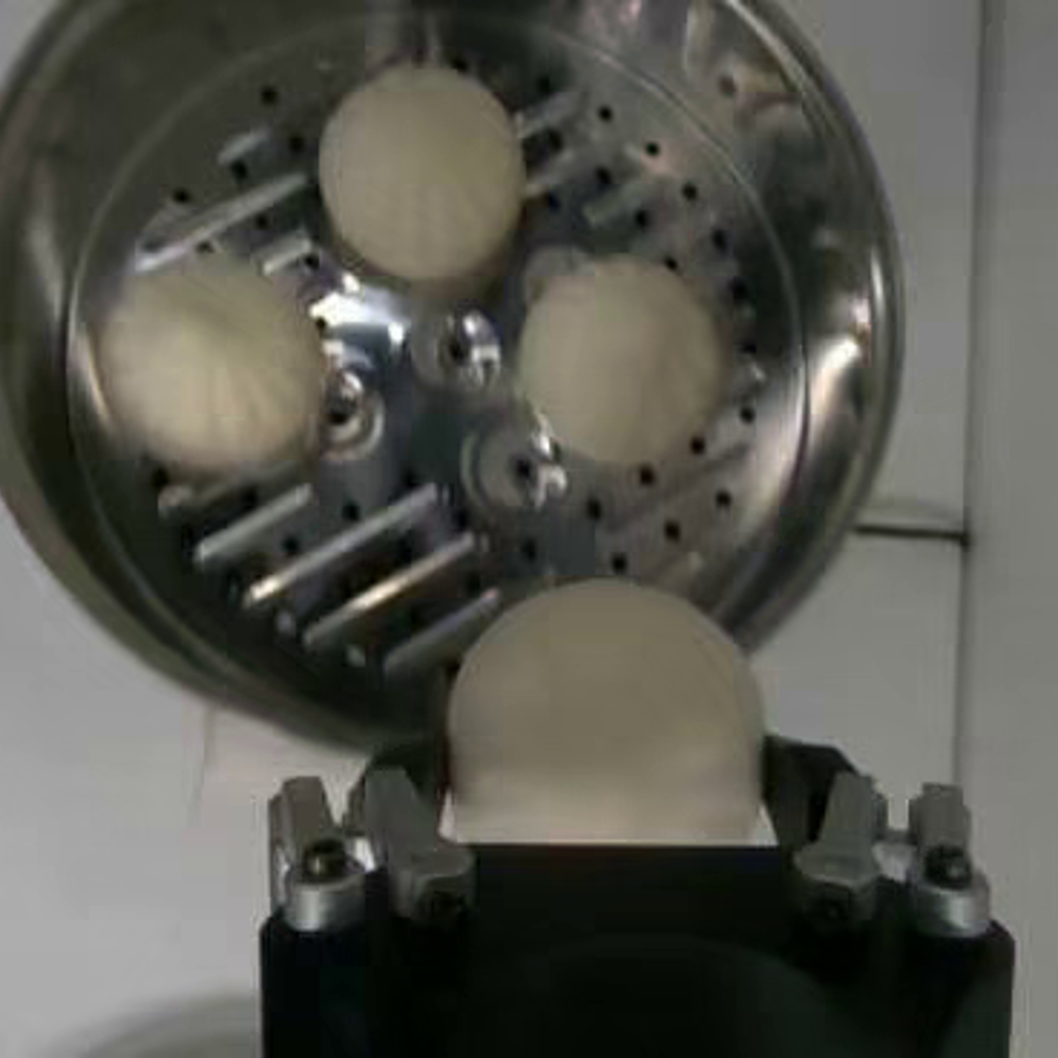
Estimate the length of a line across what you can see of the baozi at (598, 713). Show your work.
Real size ≈ 7.6 cm
Edges: (447, 713), (763, 713)
Apparent size = 763 - 447 = 316 px
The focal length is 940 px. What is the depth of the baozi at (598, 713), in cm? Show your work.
Depth = focal length · real size / apparent size = 940 · 7.6 / 316 = 22.6 cm
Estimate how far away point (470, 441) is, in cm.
35.7
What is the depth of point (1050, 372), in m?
0.482
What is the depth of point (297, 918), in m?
0.143
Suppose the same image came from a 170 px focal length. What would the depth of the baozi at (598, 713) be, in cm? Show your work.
Depth = focal length · real size / apparent size = 170 · 7.6 / 316 = 4.1 cm
